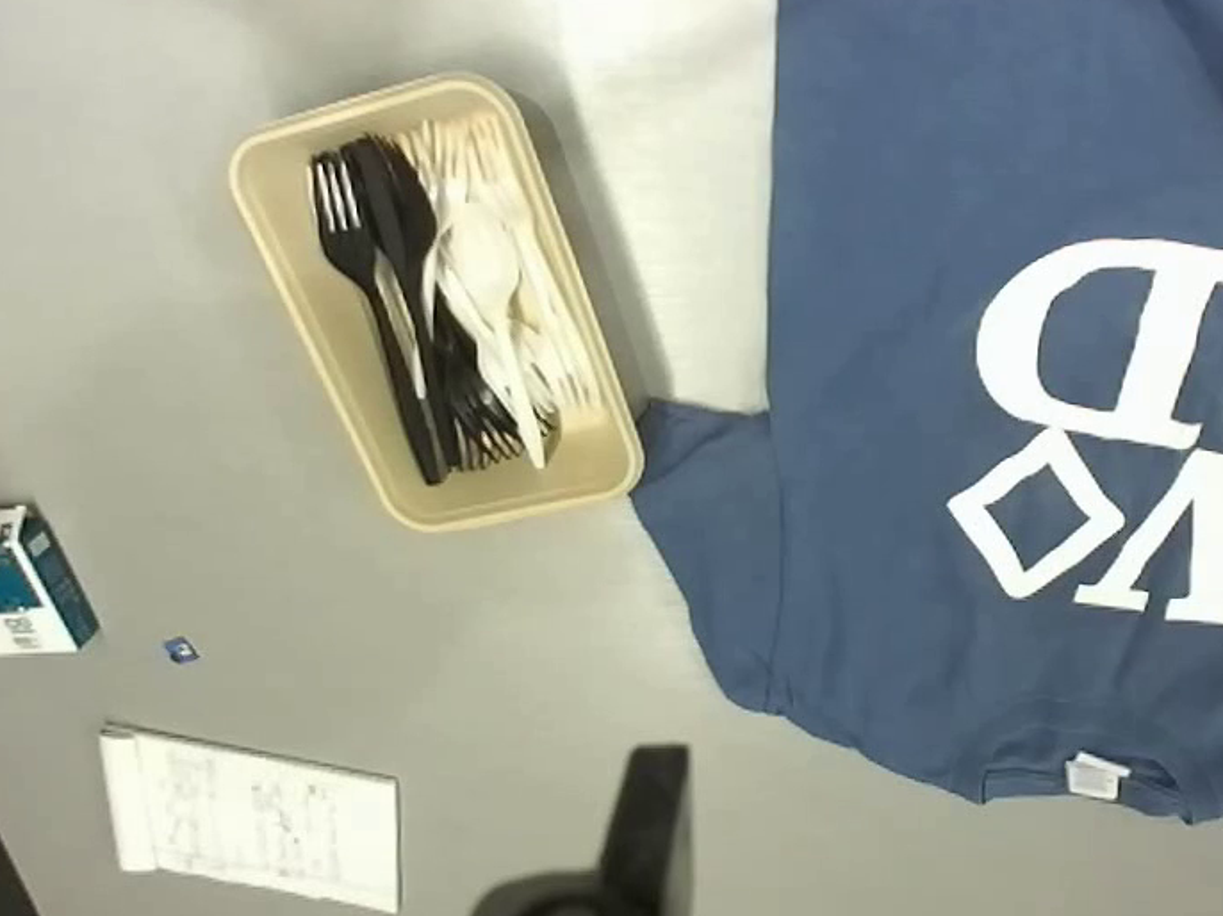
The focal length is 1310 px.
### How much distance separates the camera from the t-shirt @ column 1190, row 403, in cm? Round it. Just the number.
68

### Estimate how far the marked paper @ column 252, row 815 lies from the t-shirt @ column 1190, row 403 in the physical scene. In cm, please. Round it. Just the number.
70

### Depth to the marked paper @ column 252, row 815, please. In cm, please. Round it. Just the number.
95

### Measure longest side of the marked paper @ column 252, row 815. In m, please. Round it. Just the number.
0.22

